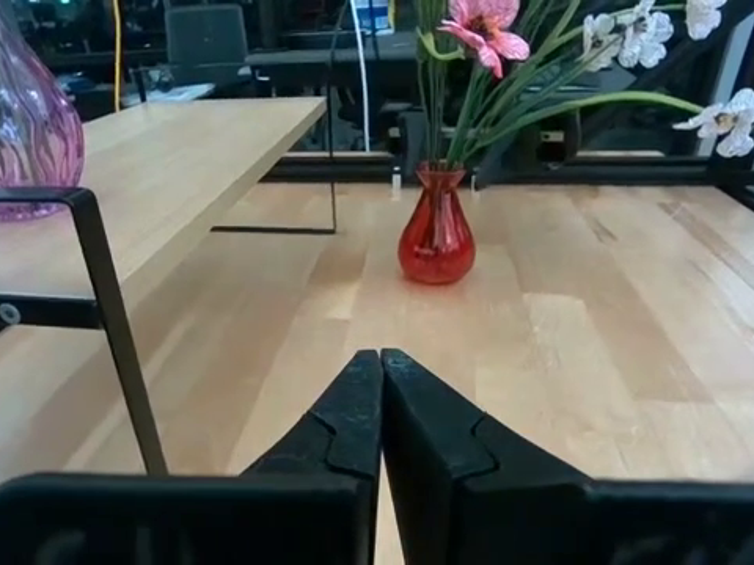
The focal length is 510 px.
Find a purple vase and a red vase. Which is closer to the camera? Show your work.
Purple vase: at (0, 118), depth ≈ 20.6 cm
Red vase: at (435, 240), depth ≈ 44.8 cm
Comparison: 20.6 < 44.8
Closer to the camera: purple vase
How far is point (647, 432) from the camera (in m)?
0.295
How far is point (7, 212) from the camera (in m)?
0.230
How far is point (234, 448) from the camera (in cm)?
30.3
